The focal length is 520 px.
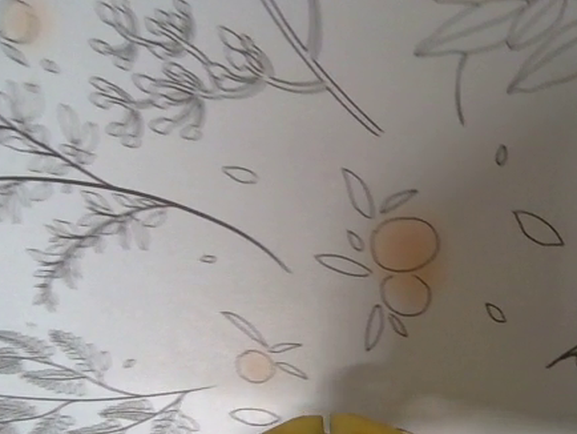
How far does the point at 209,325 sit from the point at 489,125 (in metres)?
0.070

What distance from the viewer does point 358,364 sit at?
0.347ft

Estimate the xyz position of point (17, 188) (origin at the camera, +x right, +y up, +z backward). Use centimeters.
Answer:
(-6.2, 0.6, -12.3)

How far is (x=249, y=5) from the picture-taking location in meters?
0.100

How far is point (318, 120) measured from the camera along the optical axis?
100mm

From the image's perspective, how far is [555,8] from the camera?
85mm

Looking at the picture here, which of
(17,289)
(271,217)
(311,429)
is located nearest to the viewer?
(311,429)

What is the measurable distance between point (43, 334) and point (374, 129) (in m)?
0.094

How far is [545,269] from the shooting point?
92 millimetres

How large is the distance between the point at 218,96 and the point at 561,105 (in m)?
0.063

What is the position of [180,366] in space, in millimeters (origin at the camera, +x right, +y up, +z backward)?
(-25, -34, -118)

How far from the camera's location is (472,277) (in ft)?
0.315

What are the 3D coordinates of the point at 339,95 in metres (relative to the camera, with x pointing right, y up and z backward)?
(0.010, 0.023, -0.098)

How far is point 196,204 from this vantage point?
0.362ft

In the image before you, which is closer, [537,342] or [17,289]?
[537,342]

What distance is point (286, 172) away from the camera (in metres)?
0.103

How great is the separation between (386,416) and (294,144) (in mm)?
59

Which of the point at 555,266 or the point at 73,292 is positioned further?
the point at 73,292

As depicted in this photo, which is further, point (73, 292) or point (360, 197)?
point (73, 292)

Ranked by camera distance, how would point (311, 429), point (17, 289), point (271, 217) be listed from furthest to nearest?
point (17, 289) → point (271, 217) → point (311, 429)

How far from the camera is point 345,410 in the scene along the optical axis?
10.8cm

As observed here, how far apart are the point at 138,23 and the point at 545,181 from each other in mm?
84
